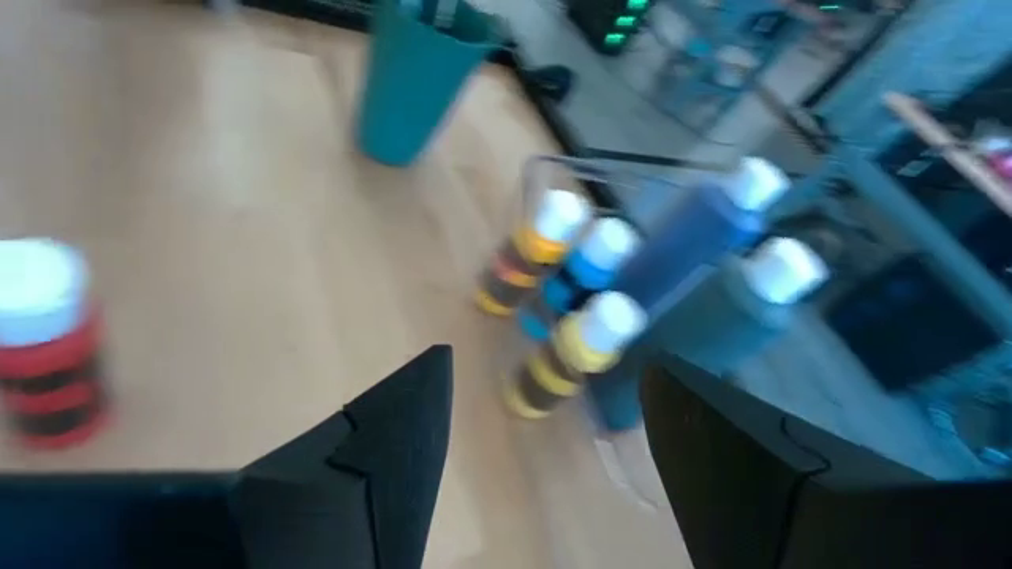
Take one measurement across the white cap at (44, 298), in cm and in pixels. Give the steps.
True span ≈ 3.3 cm
Edge pixels: (44, 239), (44, 342)
Span in the image = 342 − 239 = 103 px
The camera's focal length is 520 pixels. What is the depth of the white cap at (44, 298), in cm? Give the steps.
Depth = focal length × true span / span in the image = 520 × 3.3 / 103 = 16.7 cm
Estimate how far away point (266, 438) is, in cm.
25.0
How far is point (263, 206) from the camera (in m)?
0.33
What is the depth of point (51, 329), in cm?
16.1
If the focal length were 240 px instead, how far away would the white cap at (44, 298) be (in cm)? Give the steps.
Depth = focal length × true span / span in the image = 240 × 3.3 / 103 = 7.7 cm
